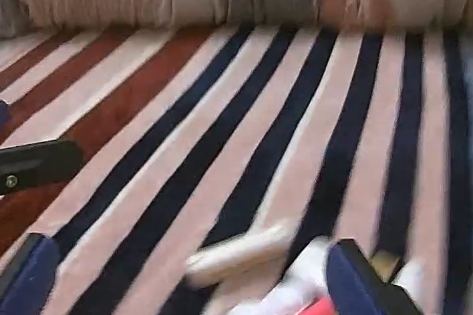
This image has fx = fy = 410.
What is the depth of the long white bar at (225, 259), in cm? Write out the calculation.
True span ≈ 8.9 cm
Edges: (183, 276), (294, 232)
Span in the image = √((294 − 183)² + (276 − 232)²) = 119 px
Depth = focal length × true span ÷ span in the image = 410 × 8.9 ÷ 119 = 30.7 cm
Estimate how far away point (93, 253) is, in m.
0.346
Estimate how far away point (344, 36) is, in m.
0.599
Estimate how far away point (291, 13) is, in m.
0.609
